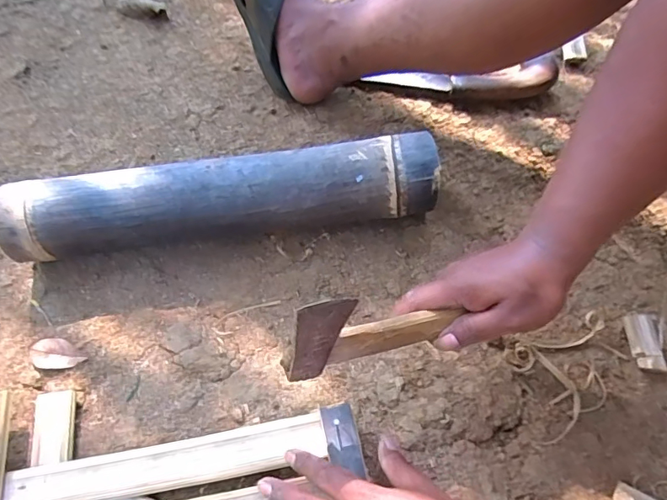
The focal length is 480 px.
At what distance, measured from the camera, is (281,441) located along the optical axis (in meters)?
0.436

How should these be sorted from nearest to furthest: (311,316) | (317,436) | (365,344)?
(311,316) < (365,344) < (317,436)

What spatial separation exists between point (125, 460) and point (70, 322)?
176 mm

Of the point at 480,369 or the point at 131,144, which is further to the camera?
the point at 131,144

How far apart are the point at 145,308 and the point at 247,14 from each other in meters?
0.395

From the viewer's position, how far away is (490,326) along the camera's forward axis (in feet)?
1.276

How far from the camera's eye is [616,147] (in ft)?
1.149

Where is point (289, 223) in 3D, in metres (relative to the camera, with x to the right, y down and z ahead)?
(-0.049, -0.029, 0.523)

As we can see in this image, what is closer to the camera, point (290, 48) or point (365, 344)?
point (365, 344)

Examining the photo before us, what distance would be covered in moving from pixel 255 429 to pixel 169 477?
3.37 inches

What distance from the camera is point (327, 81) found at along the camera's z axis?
0.629m

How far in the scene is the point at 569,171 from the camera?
0.377m

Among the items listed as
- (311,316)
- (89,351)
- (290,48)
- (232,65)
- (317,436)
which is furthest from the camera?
(232,65)

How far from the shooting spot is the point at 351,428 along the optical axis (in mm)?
432

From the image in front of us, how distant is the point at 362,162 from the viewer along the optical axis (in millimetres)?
508

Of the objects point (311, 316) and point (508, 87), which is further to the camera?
point (508, 87)

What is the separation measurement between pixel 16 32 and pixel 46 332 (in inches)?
22.39

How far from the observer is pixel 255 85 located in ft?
2.285

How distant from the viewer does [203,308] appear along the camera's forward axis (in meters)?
0.523

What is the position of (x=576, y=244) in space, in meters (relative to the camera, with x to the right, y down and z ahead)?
(0.183, -0.004, 0.383)

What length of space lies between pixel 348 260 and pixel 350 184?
0.097 m

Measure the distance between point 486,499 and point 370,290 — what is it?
8.88 inches

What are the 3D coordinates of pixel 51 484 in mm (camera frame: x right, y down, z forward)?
(-251, 209, 406)
